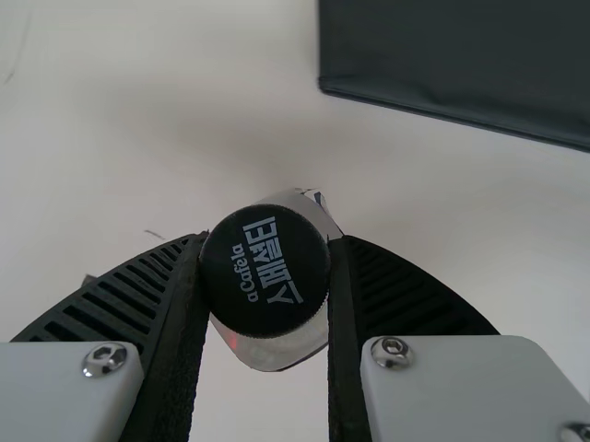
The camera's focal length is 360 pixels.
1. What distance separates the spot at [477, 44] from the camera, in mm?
268 mm from the camera.
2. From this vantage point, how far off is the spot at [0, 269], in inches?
It's about 13.9 in away.
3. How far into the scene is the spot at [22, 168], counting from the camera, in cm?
The camera is 38.1 cm from the spot at [22, 168].
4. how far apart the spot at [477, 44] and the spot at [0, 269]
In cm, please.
Estimated: 47.1 cm.
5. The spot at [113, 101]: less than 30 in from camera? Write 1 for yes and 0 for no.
1
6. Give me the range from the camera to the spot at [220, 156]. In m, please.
Approximately 0.366 m.
